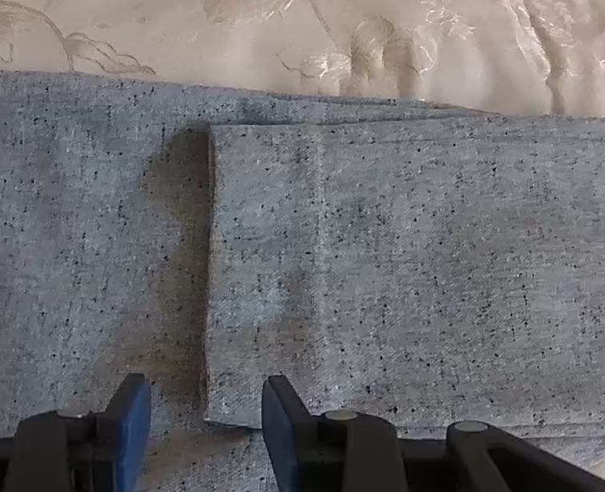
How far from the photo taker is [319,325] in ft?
0.789

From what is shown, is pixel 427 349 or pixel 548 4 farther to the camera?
pixel 548 4

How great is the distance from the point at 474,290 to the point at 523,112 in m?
0.116

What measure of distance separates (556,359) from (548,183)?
93mm

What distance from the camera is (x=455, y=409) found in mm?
230

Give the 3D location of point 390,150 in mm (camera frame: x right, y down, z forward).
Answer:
(43, -45, 282)

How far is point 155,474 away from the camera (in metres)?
0.206

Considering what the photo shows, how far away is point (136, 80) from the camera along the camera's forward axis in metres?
0.273

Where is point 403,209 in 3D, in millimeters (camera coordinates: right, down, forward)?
(47, -17, 271)

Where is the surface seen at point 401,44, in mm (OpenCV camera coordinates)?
(58, -112, 317)

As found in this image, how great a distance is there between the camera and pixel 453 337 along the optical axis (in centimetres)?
24.9

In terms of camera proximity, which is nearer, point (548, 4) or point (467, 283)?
point (467, 283)

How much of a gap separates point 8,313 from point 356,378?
0.481ft

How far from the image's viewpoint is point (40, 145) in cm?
25.8

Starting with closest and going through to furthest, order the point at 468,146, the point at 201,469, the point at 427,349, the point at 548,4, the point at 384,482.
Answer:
1. the point at 384,482
2. the point at 201,469
3. the point at 427,349
4. the point at 468,146
5. the point at 548,4

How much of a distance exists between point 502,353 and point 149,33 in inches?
9.41

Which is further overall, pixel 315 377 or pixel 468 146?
pixel 468 146

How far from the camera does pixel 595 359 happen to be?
0.249 metres

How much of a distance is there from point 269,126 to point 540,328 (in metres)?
0.157

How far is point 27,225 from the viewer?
243 mm

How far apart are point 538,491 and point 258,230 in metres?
0.188

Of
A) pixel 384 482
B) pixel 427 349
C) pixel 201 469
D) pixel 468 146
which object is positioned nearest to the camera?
pixel 384 482

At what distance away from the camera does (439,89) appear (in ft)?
1.011
